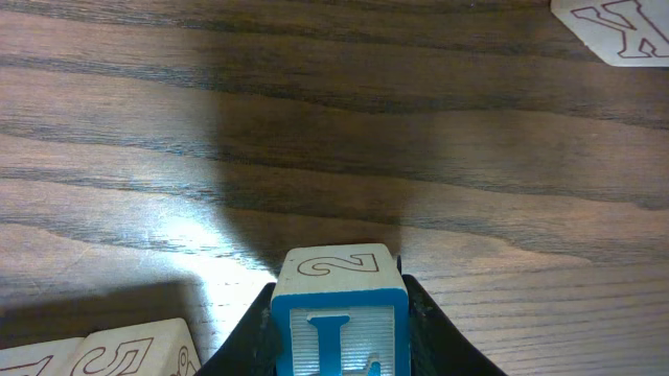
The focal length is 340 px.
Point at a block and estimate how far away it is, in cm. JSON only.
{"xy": [340, 298], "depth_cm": 7.7}
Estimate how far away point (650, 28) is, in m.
0.09
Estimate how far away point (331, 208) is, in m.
0.10
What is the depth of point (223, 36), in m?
0.08
